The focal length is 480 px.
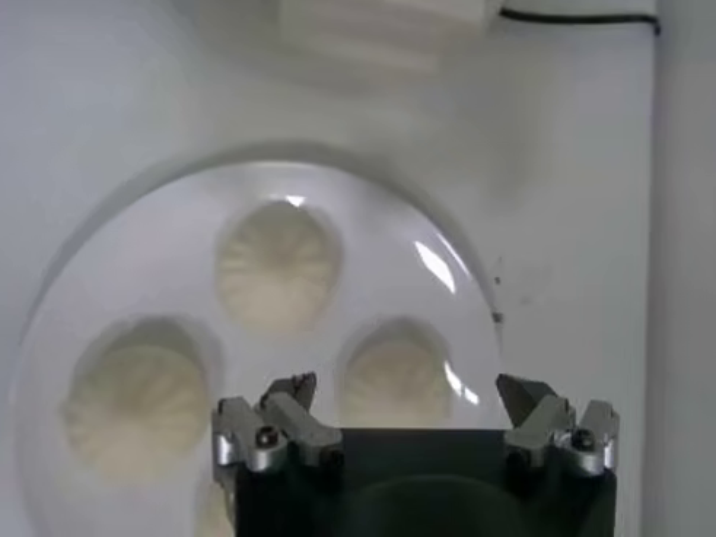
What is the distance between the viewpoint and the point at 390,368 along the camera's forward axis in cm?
34.5

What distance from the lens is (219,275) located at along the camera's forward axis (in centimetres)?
32.5

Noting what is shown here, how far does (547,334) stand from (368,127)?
0.699ft

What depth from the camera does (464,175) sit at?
0.366 meters

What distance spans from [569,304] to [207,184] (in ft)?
0.940

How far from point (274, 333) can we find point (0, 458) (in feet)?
0.593

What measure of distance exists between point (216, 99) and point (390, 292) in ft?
0.596

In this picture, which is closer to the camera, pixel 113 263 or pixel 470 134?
pixel 113 263

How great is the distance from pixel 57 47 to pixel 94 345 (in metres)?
0.196

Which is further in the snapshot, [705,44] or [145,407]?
[705,44]

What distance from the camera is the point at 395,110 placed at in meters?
0.360

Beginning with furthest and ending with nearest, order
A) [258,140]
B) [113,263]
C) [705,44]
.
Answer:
[705,44], [258,140], [113,263]

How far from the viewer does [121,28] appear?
33.0cm

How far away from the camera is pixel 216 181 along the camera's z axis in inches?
12.43

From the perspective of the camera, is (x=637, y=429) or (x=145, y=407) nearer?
(x=145, y=407)

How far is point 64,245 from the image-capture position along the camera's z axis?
31.8 cm

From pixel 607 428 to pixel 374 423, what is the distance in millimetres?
210

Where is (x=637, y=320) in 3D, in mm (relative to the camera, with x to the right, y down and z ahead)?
(235, 43, 385)

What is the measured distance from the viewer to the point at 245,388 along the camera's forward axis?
0.328 metres

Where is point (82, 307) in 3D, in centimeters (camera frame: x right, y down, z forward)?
(-16.9, 2.4, 30.1)

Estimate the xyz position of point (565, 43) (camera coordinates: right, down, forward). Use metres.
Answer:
(0.173, -0.188, 0.389)

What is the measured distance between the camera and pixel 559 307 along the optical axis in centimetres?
37.4

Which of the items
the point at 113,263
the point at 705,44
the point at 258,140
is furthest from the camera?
the point at 705,44
